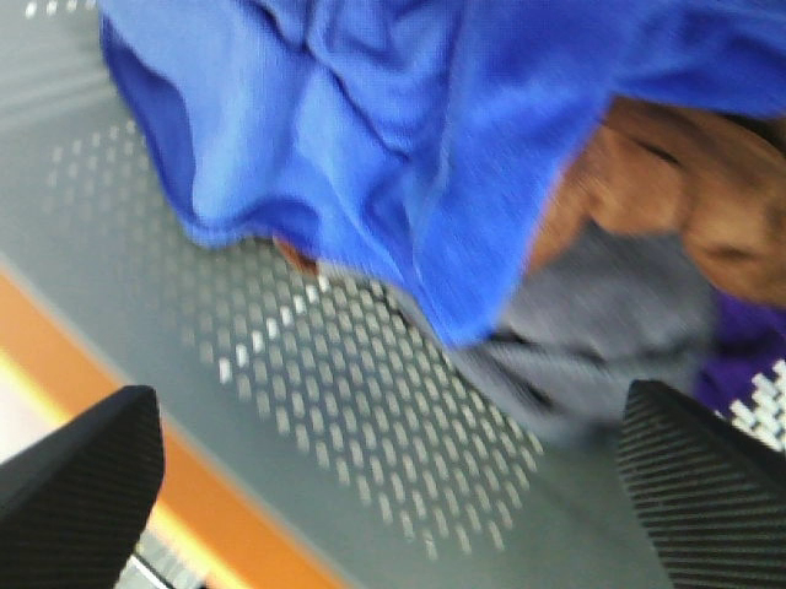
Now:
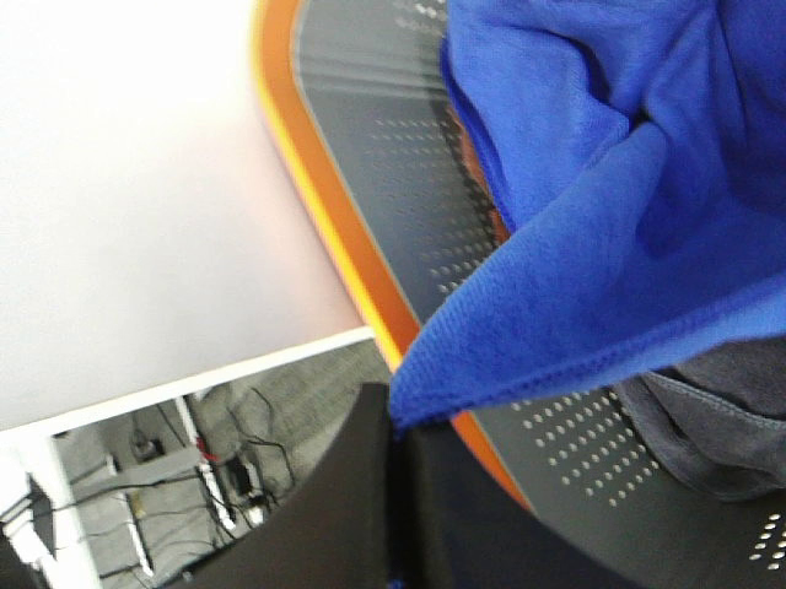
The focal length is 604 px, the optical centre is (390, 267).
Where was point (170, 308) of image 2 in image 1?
out of view
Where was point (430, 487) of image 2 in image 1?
on the gripper
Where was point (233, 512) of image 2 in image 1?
hidden
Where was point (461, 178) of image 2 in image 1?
hidden
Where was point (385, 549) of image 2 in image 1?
on the gripper
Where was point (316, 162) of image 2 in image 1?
out of view
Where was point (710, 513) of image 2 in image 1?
[612, 476]
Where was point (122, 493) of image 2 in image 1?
hidden
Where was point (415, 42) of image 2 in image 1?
[58, 28]
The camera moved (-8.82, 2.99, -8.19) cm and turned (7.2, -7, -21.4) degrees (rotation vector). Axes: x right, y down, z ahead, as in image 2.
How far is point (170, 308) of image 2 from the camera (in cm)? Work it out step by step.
In image 1: out of view, so can't triangulate
Depth by eye ~ 32.8 cm
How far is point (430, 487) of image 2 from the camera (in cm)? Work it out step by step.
In image 1: it moves with the camera, so can't triangulate
Depth by eye ~ 8.0 cm
